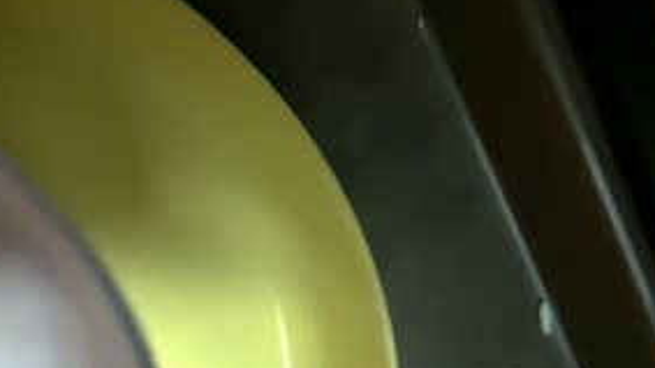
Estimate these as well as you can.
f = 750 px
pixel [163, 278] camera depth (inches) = 4.7
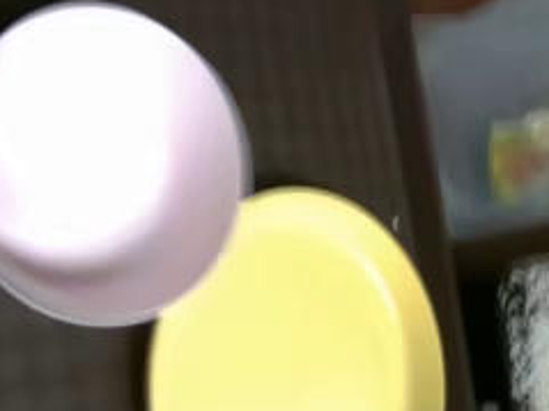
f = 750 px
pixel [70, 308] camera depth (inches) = 11.2
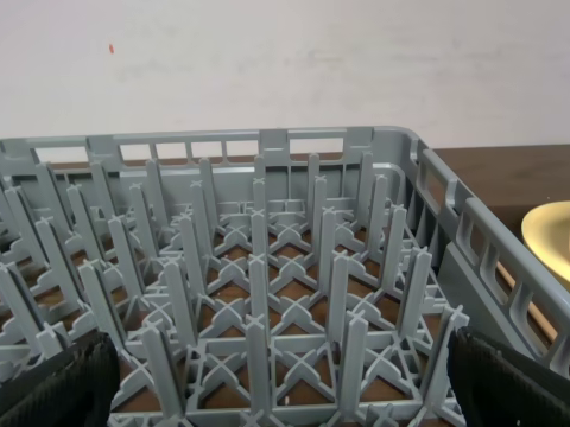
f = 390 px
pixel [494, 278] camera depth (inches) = 10.1
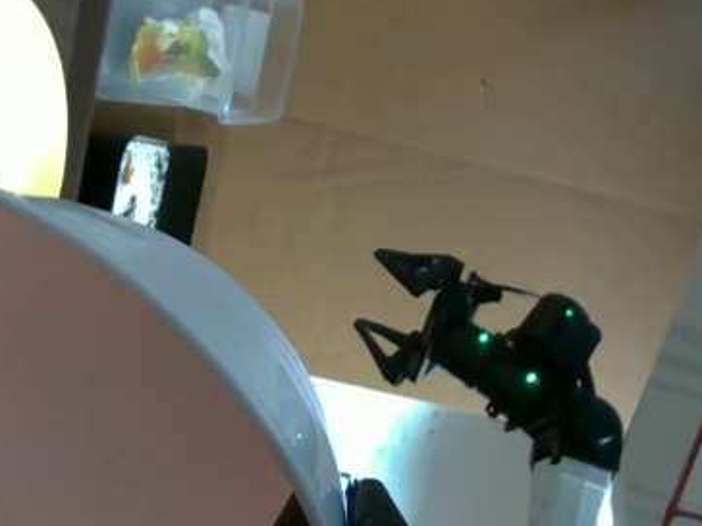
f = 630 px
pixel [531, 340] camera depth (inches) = 23.7
